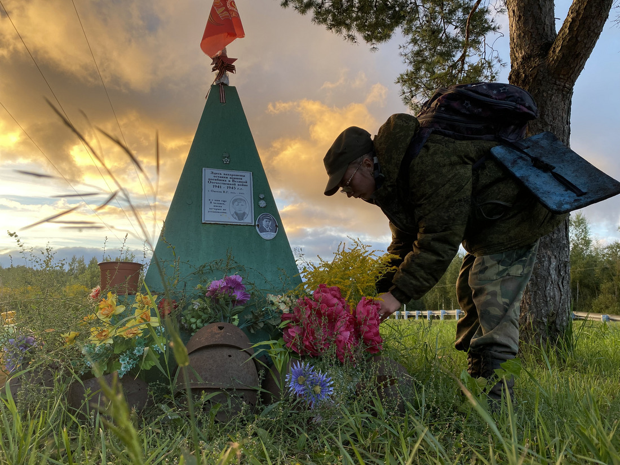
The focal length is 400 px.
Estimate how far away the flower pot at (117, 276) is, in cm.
285.0
